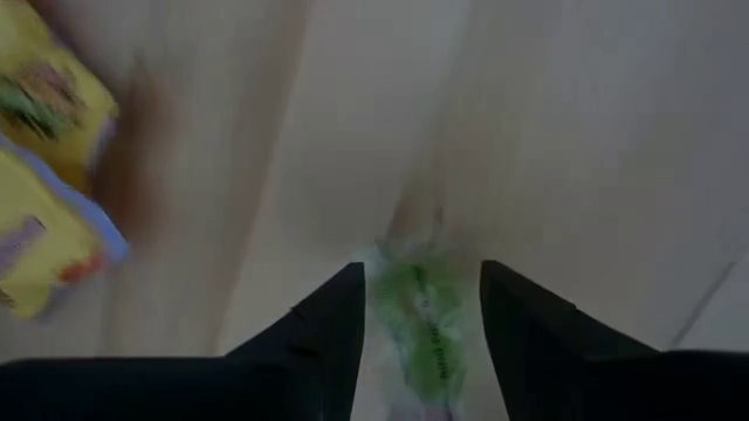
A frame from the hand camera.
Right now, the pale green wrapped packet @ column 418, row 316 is 0.02 meters from the gripper tips.
